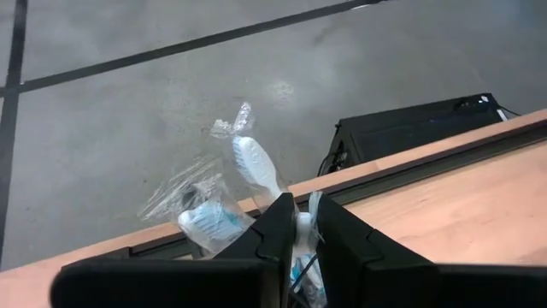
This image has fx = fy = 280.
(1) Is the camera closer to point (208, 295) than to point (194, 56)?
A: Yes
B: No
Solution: A
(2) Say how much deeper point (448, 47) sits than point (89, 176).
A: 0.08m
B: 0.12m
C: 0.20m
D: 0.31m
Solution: D
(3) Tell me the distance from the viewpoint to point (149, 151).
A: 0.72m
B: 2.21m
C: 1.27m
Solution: C
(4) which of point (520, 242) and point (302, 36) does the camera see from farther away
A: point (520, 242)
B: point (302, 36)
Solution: B
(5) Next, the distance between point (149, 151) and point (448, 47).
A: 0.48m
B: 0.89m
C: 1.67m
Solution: C
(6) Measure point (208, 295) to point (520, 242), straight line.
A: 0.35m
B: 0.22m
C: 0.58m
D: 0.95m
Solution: A
